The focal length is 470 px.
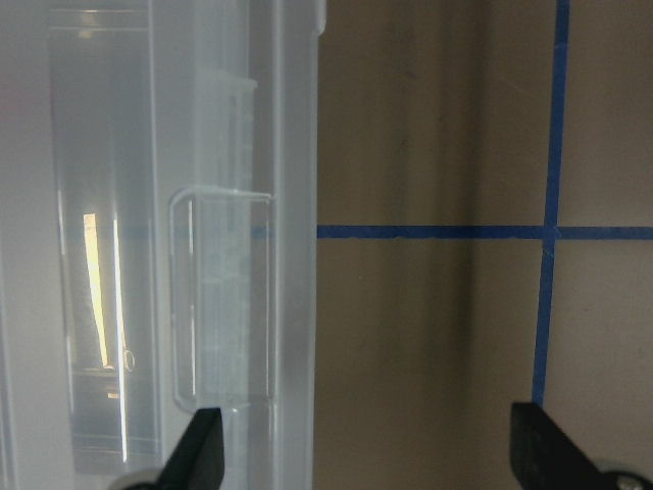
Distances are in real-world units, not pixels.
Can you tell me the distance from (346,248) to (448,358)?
0.112 meters

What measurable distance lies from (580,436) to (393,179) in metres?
0.243

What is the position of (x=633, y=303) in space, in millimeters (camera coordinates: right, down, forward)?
(225, 43, 350)

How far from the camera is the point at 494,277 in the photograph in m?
0.346

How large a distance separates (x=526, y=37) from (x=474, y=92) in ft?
0.169

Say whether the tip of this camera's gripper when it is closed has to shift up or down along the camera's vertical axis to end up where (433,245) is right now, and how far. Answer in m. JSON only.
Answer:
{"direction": "up", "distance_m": 0.057}

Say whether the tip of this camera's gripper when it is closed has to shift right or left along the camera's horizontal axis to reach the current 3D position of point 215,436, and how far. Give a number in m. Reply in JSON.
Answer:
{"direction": "left", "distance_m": 0.044}

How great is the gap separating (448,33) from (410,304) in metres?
0.192

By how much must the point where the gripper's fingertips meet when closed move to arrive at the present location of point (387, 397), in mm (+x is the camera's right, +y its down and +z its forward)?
(32, 56, 193)

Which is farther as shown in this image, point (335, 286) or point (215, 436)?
point (335, 286)

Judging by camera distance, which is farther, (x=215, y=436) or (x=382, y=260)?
(x=382, y=260)

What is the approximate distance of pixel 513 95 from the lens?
13.07 inches

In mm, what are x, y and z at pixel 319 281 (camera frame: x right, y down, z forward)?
(-6, 26, 343)

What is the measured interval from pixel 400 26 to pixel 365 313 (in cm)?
20.3

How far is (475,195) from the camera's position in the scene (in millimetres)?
339

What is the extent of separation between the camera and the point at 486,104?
13.08 inches

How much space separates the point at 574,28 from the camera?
32.8 cm

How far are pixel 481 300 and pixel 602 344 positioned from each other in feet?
0.324

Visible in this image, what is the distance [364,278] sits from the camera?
1.126 feet

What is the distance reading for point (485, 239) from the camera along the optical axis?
342mm

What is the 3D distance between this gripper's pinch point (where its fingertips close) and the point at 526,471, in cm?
5.2

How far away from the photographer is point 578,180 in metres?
0.339

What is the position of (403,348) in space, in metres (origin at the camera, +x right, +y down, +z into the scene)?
(0.055, 0.076, 0.350)

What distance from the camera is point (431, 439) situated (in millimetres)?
358
